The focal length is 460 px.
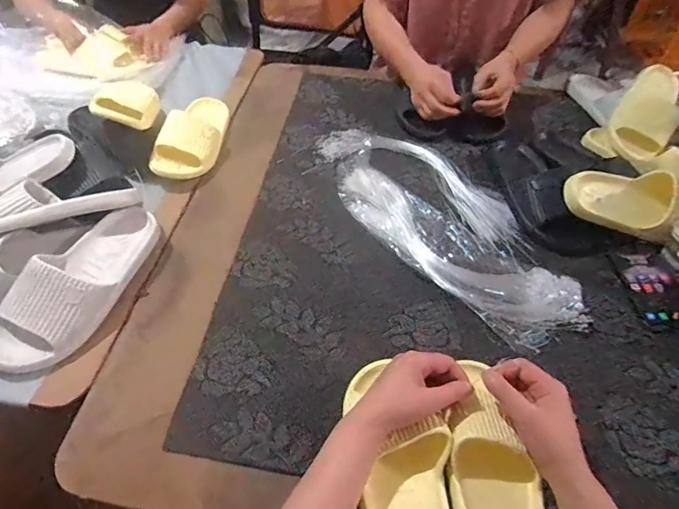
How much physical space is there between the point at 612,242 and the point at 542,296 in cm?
17.5

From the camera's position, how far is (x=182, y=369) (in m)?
0.638

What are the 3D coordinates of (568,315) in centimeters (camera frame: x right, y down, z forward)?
(31.2, 8.3, 64.7)

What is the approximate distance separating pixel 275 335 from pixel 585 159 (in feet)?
2.109

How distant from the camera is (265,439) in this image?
0.533m

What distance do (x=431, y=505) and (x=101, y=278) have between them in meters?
0.526

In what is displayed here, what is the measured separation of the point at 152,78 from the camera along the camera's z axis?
101.3cm

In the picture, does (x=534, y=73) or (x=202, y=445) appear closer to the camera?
(x=202, y=445)

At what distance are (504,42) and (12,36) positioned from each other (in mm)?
1188

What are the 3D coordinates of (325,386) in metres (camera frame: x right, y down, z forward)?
(-0.019, 0.169, 0.585)

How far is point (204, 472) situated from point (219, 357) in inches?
5.92

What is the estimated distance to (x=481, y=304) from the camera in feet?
2.153

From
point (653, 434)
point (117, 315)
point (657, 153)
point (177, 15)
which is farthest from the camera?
point (177, 15)

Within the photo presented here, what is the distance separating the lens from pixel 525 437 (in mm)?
475

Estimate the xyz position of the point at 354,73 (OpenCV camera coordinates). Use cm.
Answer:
(3.4, -42.3, 107.7)

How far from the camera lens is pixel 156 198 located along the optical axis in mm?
787

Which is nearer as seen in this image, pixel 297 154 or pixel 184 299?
pixel 184 299

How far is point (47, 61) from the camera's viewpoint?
1.122m

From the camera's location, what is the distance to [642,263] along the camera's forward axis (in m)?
0.718

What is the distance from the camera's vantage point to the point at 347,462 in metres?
0.479

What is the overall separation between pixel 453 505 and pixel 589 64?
99.23 inches

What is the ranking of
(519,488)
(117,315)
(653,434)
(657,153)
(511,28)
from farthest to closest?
(511,28) > (657,153) > (117,315) > (653,434) > (519,488)

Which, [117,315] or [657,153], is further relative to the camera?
[657,153]
